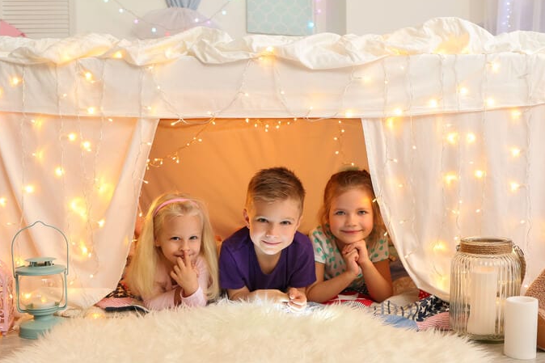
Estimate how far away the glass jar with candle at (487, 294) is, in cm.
155.2
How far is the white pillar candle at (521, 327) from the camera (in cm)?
140.7
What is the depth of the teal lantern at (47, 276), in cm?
167.5
